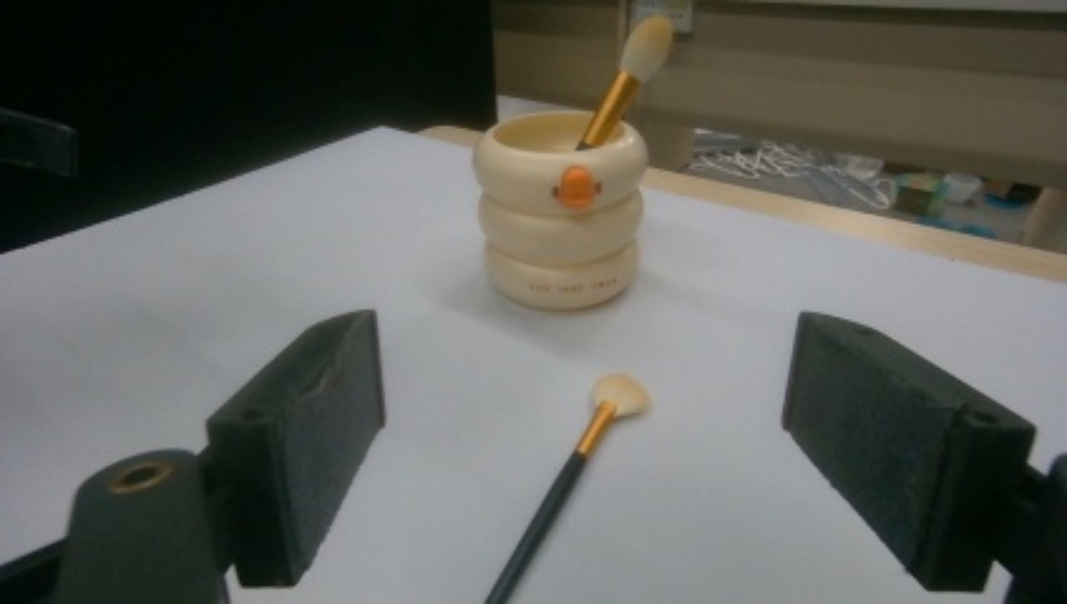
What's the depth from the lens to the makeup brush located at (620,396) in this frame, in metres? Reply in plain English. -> The makeup brush located at (620,396) is at a depth of 0.267 m.
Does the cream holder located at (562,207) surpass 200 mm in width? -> nope
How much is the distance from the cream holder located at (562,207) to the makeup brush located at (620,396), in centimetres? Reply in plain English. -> A straight line from the cream holder located at (562,207) to the makeup brush located at (620,396) would be 10.3 cm long.
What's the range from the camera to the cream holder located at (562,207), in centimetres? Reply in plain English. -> The depth of the cream holder located at (562,207) is 29.3 cm.
